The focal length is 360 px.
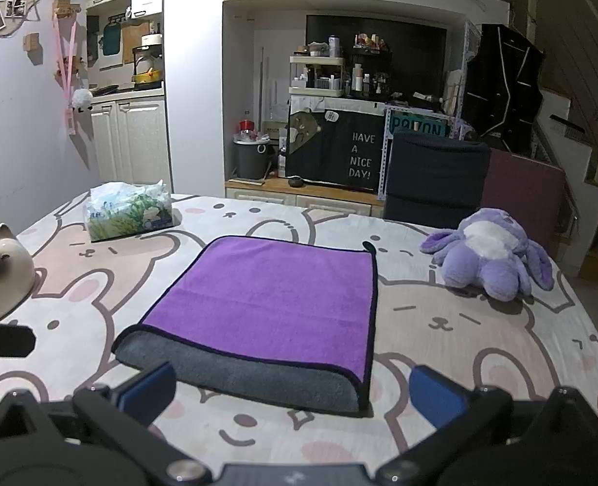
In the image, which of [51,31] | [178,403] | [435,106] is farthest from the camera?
[435,106]

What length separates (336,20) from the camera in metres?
2.16

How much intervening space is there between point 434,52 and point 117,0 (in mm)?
2351

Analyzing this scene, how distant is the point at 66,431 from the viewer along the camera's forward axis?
70mm

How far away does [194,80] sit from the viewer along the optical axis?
2.15 meters

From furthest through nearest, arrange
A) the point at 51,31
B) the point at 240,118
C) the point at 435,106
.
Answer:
the point at 240,118 > the point at 435,106 > the point at 51,31

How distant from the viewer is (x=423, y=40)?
82.11 inches

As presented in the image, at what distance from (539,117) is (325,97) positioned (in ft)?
4.37

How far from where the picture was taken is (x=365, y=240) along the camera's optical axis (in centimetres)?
67.7

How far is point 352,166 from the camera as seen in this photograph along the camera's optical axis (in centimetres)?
228.2

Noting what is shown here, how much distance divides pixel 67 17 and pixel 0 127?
0.46 metres

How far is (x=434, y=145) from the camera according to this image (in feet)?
4.01

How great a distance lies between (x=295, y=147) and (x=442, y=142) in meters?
1.26

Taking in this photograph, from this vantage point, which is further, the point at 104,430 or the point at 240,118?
the point at 240,118

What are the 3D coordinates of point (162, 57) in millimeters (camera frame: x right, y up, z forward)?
(-935, 1317, 2161)

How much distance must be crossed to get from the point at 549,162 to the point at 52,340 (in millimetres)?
2444

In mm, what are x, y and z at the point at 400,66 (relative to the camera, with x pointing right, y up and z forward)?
(691, 1222, 2209)

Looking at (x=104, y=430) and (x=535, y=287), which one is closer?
(x=104, y=430)

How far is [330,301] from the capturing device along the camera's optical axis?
504 millimetres

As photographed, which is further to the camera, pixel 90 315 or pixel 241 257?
pixel 241 257

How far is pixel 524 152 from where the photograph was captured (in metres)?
1.82

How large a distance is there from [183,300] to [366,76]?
198.5cm

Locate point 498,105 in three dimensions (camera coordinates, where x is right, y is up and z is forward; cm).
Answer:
(112.4, 80.9, 173.0)
